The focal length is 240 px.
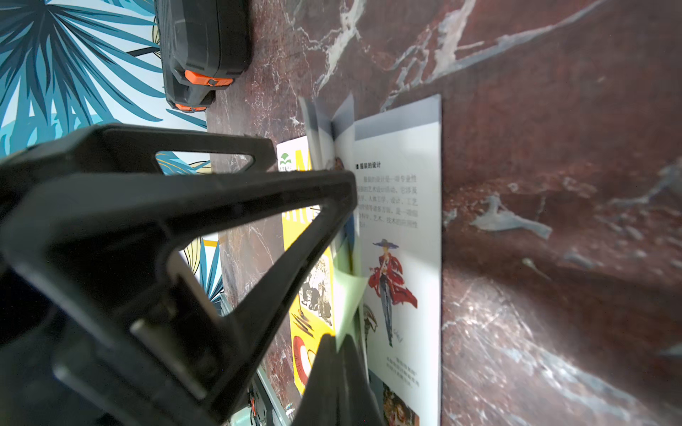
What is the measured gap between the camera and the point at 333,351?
0.268 ft

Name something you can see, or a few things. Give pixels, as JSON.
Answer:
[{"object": "sticky note", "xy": [348, 295]}]

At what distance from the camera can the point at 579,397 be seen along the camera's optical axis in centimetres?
8.1

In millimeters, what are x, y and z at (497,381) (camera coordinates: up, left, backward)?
(-69, -69, -102)

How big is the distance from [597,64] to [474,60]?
0.123ft

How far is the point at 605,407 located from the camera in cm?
7.6

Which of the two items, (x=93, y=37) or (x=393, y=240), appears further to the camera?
(x=93, y=37)

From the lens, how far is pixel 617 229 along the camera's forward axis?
0.07m

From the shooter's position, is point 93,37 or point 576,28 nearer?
point 576,28

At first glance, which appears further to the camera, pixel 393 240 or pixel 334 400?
pixel 393 240

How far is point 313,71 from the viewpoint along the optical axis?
0.617 ft

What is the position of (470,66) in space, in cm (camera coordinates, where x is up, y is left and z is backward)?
(5.4, -5.5, -9.7)

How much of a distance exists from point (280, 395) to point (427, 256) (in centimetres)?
35.2

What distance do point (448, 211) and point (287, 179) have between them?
7.9cm

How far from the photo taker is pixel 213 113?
506 millimetres

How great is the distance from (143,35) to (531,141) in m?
0.78

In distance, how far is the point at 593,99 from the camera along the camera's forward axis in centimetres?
7.1

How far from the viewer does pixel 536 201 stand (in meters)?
0.09
